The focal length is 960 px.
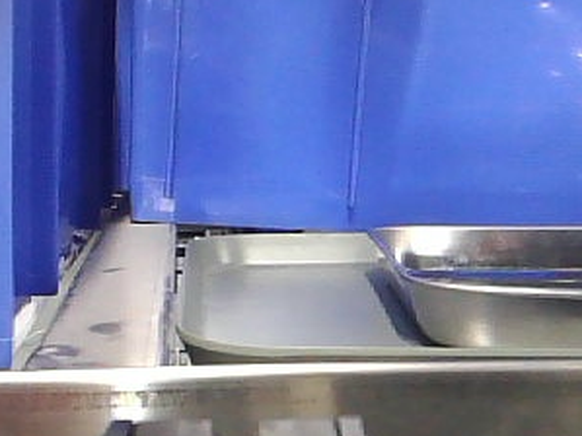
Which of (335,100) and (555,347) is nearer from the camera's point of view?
(555,347)

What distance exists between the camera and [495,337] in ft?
1.054

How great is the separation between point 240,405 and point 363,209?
286mm

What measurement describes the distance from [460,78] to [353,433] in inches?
17.45

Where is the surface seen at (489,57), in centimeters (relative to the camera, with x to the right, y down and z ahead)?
(10.7, -8.7, 52.8)

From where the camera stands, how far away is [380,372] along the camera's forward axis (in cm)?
25.8

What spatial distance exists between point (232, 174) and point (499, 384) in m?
0.284

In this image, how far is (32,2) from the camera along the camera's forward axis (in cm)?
34.8

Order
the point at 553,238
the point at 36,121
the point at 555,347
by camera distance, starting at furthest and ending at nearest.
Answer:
the point at 553,238
the point at 36,121
the point at 555,347

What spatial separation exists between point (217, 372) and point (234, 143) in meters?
0.273

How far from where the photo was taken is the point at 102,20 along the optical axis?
516mm

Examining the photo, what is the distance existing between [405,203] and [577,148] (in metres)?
0.100

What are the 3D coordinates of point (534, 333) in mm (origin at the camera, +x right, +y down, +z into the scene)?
(78, 37, 319)

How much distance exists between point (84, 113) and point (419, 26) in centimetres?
18.3

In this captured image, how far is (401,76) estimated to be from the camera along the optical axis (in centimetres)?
52.3

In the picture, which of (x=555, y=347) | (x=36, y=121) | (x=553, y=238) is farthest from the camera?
(x=553, y=238)

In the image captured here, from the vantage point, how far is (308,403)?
0.264m

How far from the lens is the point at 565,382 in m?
0.263

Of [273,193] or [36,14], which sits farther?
[273,193]

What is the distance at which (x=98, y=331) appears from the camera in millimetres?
351

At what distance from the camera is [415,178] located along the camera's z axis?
53.9 cm

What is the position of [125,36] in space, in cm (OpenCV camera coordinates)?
(-8.9, -9.8, 51.2)

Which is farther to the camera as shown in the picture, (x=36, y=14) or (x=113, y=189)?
(x=113, y=189)
